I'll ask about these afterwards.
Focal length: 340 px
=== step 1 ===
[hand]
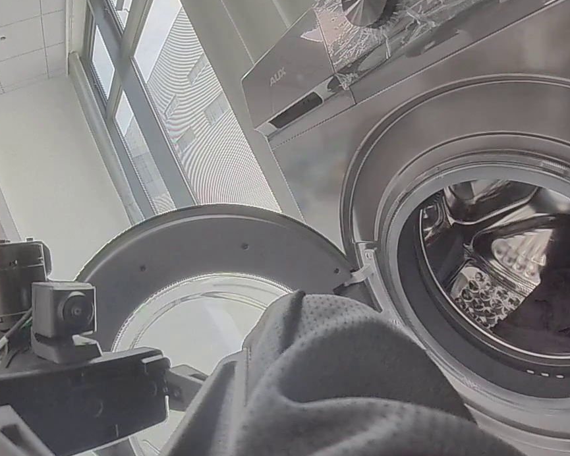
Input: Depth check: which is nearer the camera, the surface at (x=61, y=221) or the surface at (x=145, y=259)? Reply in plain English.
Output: That's the surface at (x=145, y=259).
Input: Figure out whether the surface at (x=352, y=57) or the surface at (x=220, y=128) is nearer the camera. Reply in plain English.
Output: Closer: the surface at (x=352, y=57)
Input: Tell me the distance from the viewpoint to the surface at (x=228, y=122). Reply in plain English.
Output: Approximately 1.93 m.
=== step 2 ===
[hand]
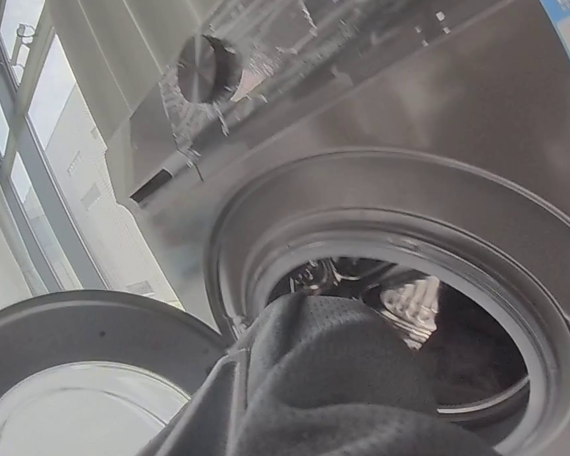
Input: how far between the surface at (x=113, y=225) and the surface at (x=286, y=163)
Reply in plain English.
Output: Best guess: 2.15 m.
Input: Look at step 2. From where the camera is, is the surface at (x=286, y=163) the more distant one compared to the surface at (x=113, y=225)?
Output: no
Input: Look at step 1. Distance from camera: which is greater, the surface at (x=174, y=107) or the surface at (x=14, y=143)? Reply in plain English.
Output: I'd go with the surface at (x=14, y=143).
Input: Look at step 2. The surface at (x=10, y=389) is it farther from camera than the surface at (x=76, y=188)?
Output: no
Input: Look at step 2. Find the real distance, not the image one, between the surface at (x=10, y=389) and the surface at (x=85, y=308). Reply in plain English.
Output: Roughly 0.13 m in a straight line.
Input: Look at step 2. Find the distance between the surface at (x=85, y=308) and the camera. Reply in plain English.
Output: The depth is 0.36 m.
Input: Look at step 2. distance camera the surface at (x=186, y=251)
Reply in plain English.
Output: Depth: 0.43 m.
